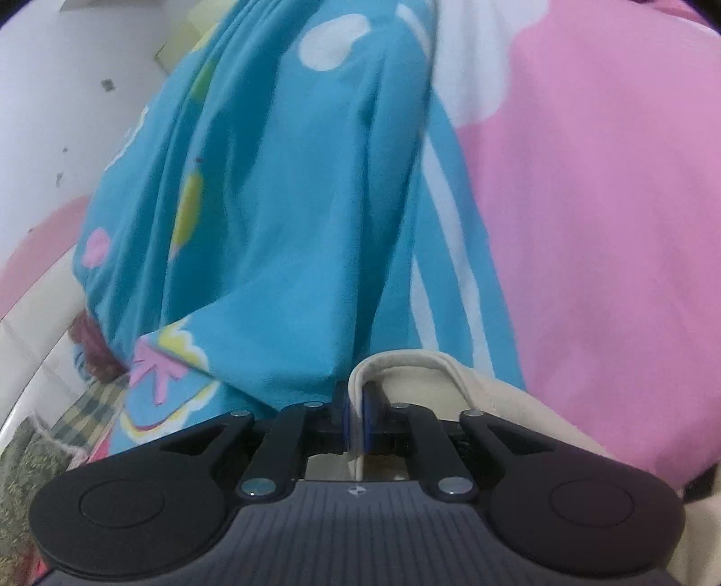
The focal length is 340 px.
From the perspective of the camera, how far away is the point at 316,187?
0.181 m

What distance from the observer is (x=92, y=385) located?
755mm

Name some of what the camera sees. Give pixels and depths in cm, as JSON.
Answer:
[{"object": "sweatshirt", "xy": [405, 374], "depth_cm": 12.9}]

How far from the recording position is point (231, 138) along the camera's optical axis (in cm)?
23.5

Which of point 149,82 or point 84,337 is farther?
point 149,82

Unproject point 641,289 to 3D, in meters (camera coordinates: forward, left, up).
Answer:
(0.075, -0.084, 0.007)

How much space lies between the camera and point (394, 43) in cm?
15.8

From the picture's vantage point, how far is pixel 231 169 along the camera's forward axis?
24.4 centimetres

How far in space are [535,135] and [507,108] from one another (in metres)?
0.025

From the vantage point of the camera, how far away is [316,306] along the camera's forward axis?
16.1 centimetres

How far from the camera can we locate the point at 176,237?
268mm

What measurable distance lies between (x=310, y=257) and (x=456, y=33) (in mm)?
165

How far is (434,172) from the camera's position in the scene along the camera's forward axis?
146 millimetres

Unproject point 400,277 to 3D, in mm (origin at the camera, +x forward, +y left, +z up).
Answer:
(151, -18, 15)

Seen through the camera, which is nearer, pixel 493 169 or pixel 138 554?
pixel 138 554

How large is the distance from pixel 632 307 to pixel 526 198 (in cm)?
6.0

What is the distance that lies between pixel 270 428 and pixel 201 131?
0.903ft
